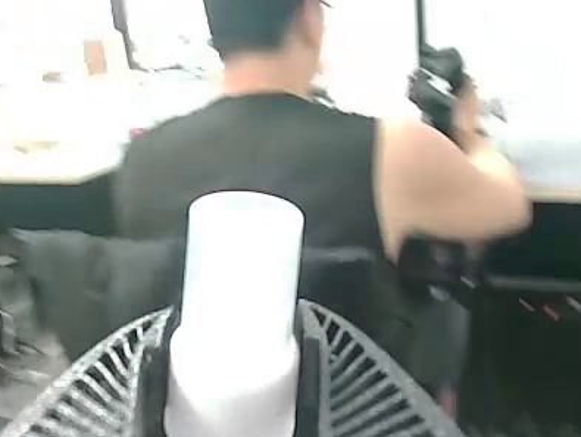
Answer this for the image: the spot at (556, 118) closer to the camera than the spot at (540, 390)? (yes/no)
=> no
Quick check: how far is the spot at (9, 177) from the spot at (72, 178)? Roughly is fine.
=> I'd say 0.2 metres.
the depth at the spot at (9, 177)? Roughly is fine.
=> Approximately 2.1 metres.
